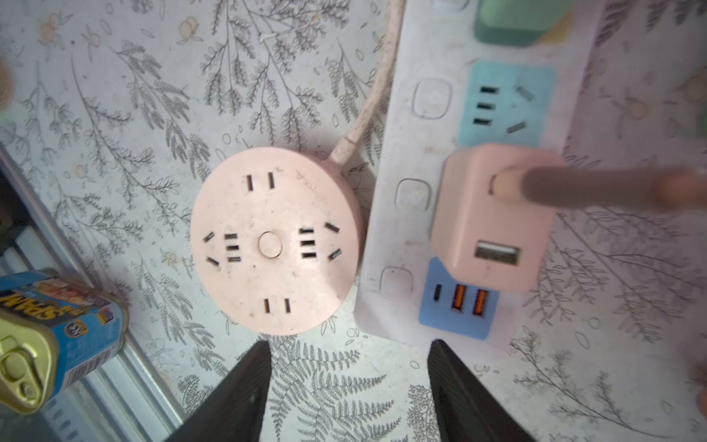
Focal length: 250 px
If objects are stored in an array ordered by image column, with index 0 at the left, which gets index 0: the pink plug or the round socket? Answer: the round socket
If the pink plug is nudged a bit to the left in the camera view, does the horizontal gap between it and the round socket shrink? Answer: yes
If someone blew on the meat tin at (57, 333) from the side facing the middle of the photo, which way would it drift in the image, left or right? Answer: left
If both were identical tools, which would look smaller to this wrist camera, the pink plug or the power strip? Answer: the power strip
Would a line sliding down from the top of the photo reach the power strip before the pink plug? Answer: yes
